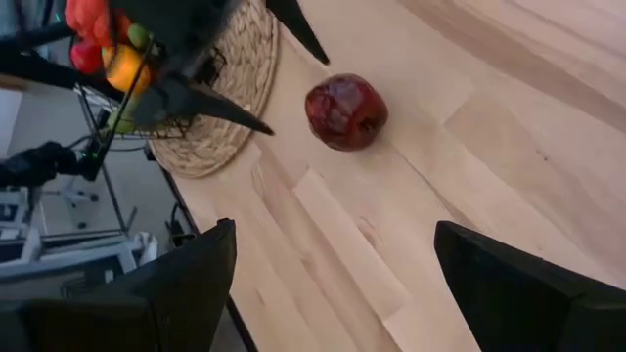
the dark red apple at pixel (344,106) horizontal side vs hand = Right.
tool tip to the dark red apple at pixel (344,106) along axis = 0.208 m.
